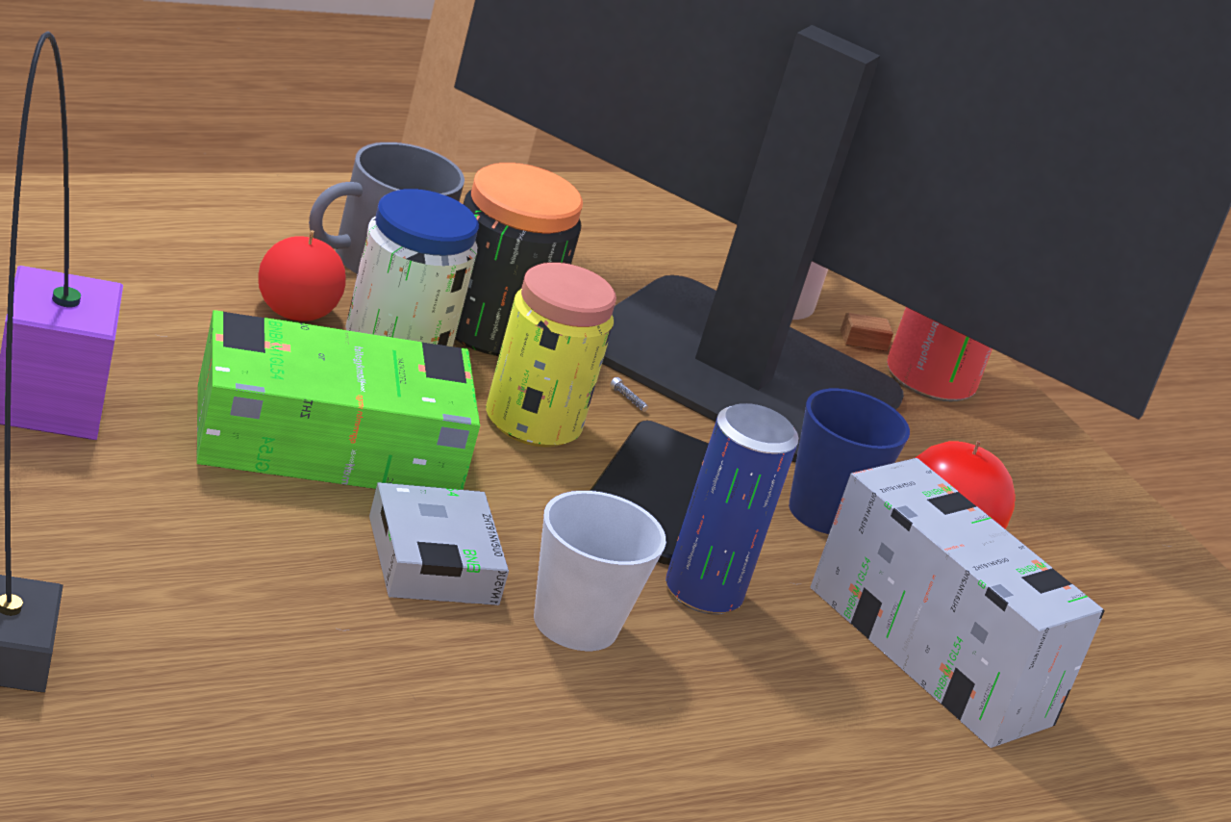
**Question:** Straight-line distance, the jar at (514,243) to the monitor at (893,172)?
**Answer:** 0.27 m

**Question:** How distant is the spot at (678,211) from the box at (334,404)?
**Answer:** 0.59 m

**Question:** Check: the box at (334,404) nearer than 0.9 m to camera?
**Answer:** no

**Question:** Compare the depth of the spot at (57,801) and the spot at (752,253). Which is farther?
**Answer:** the spot at (752,253)

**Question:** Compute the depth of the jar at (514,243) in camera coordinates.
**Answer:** 1.82 m

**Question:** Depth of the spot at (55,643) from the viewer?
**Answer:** 1.47 m

